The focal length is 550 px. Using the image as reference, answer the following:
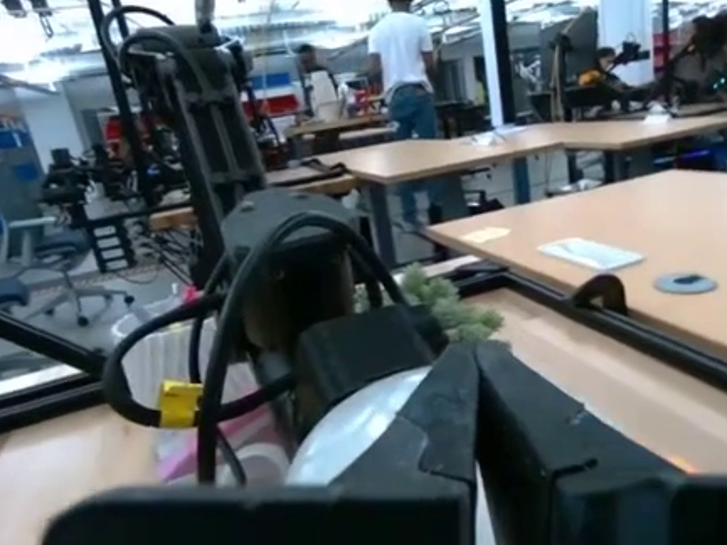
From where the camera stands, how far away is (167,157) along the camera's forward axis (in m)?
2.117

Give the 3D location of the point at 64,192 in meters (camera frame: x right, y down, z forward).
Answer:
(-0.933, -0.251, 1.818)

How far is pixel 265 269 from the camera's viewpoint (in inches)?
9.24

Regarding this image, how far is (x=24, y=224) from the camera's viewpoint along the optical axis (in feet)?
8.845

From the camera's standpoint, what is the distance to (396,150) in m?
2.717

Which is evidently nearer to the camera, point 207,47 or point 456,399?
point 456,399

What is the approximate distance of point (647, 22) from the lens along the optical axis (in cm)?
366.7

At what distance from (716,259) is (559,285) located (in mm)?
223

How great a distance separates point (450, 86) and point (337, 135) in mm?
1319

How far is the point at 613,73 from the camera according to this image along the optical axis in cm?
326.8

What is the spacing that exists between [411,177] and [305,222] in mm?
1778

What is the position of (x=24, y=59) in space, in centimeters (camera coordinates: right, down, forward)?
(-251.5, -158.8, 434.4)

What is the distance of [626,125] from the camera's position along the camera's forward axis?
264.4 centimetres

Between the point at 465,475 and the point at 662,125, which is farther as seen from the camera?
the point at 662,125

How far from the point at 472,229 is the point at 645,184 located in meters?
0.505

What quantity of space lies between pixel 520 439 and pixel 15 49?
5.250m

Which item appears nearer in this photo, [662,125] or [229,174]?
[229,174]

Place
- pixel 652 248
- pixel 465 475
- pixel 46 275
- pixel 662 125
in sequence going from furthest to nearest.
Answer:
pixel 46 275 → pixel 662 125 → pixel 652 248 → pixel 465 475

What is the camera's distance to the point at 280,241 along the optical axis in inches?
9.13

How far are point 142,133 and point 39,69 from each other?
2.976 m

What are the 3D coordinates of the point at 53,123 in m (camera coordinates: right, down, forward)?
(-2.351, -1.134, 4.415)

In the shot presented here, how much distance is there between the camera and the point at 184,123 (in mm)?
376

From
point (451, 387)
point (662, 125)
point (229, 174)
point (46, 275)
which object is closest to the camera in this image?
point (451, 387)
